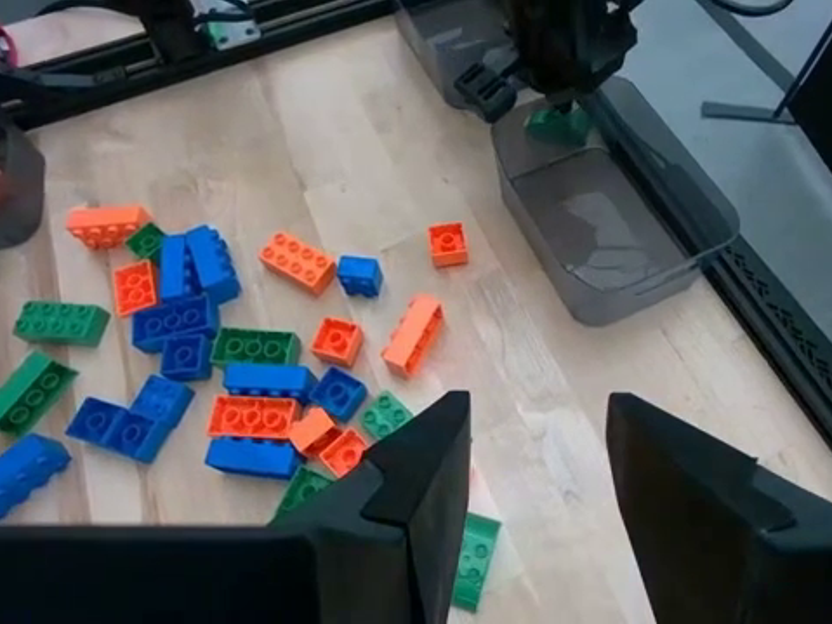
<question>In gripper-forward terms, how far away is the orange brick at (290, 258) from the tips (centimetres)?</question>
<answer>38.7</answer>
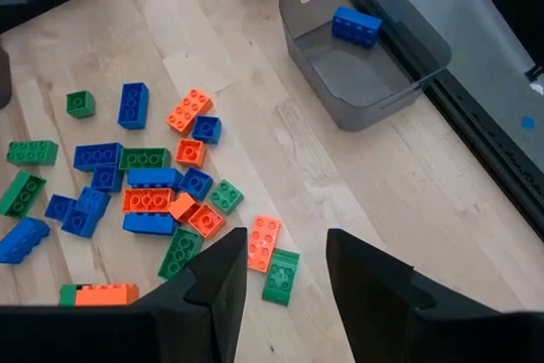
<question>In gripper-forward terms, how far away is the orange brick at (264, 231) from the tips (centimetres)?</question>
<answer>25.5</answer>
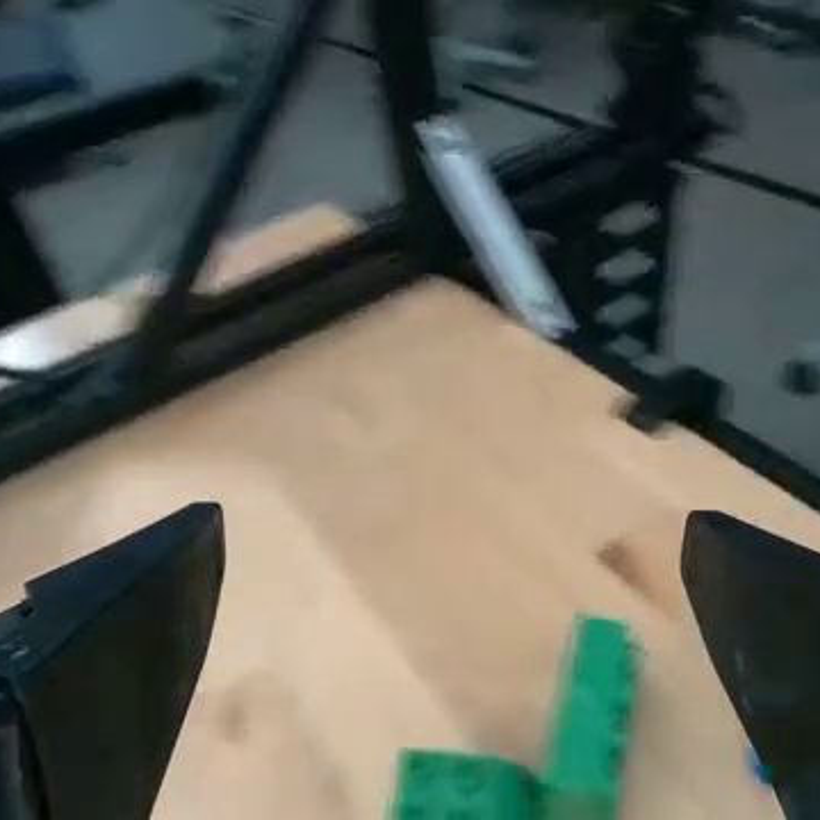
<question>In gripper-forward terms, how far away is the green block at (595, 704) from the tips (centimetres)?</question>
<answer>10.1</answer>
